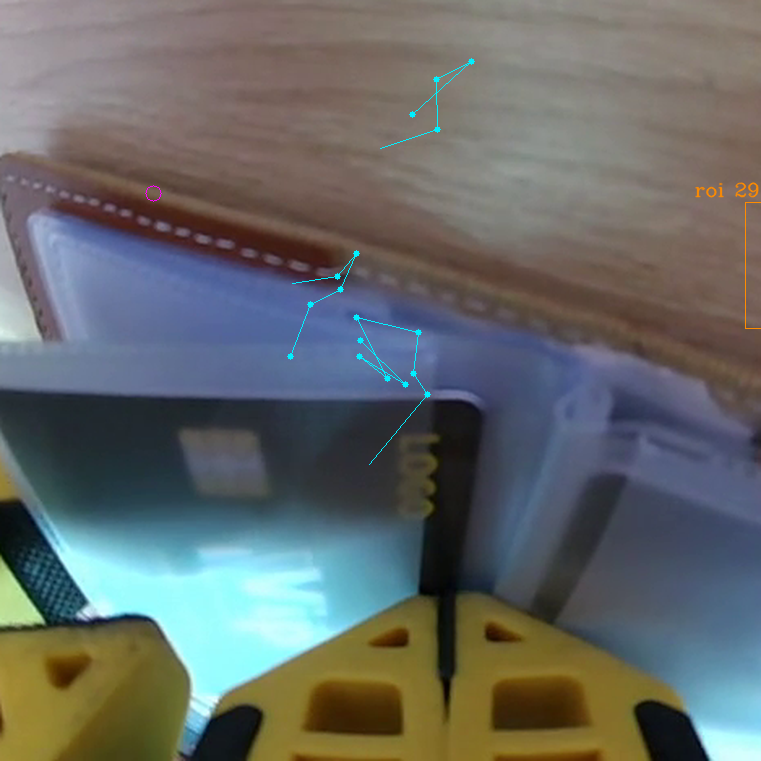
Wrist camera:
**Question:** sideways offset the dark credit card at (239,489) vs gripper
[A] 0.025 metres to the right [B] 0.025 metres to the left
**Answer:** B

